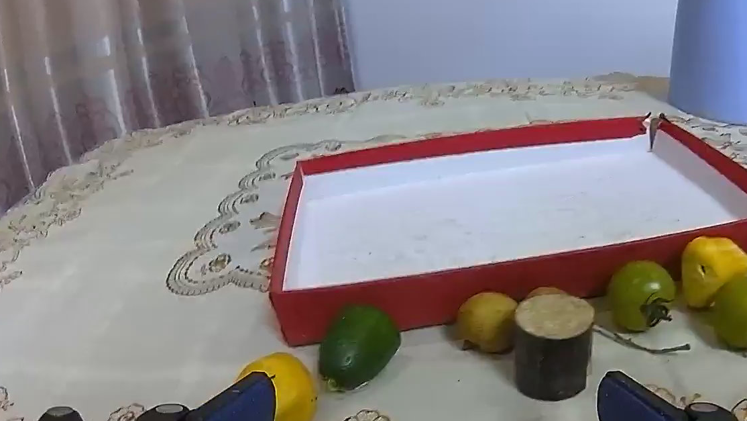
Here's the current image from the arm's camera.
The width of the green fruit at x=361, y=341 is 4.1 cm.
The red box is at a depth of 36.3 cm.
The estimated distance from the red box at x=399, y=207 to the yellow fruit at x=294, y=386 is 19.4 cm.
